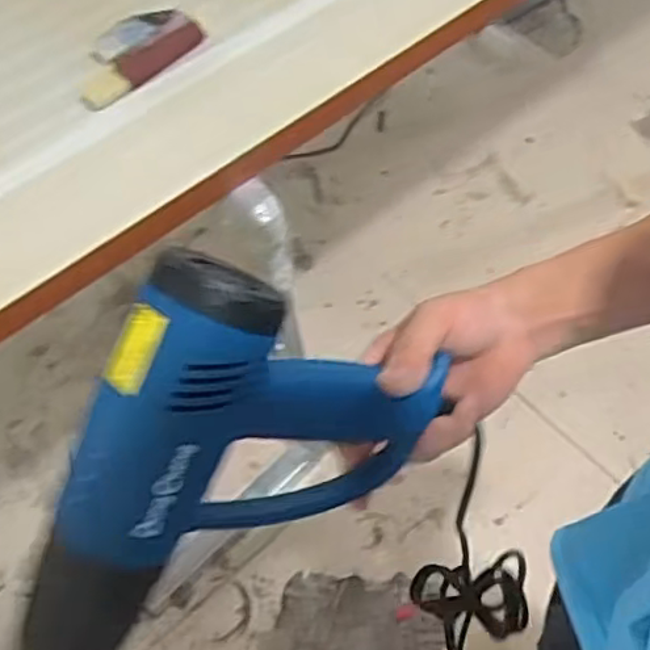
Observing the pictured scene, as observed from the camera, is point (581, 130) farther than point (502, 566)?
Yes

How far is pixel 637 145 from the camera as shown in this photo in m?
1.773

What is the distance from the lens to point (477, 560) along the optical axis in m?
1.385

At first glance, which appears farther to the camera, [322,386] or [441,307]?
[441,307]

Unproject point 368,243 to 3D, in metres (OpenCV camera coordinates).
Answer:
(0.093, -0.175, 1.646)

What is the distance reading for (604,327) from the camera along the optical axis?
0.483 meters

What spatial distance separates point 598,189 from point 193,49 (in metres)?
1.182

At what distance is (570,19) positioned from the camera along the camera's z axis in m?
1.915

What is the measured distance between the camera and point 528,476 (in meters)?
1.425

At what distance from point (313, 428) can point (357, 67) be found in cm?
59.2

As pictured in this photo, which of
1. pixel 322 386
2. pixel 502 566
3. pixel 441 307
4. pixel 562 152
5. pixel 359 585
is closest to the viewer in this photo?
pixel 322 386

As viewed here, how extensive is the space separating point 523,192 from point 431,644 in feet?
3.181

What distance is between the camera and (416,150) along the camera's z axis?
5.733ft

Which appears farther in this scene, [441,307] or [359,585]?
[359,585]

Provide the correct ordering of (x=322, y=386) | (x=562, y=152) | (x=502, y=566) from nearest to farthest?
(x=322, y=386)
(x=502, y=566)
(x=562, y=152)

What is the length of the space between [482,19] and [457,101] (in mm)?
936

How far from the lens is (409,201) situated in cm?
170.0

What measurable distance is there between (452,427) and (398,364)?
0.178 feet

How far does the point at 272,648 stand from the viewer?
1314 mm

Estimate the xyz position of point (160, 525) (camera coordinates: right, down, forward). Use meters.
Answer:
(-0.078, 0.096, 0.375)

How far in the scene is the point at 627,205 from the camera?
1703 millimetres

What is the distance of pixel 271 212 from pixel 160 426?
1.491 feet

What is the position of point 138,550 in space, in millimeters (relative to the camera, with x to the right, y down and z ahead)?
(-89, 108, 378)
